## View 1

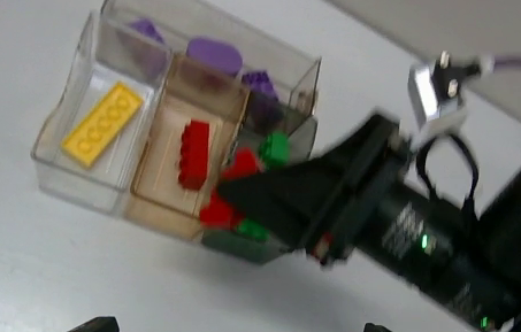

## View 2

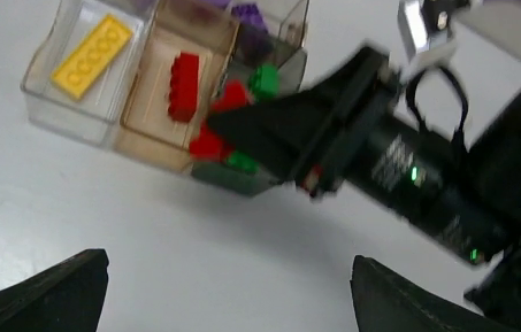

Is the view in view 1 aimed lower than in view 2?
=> No.
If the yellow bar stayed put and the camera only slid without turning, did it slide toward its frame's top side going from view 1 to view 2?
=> No.
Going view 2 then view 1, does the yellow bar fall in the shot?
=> Yes.
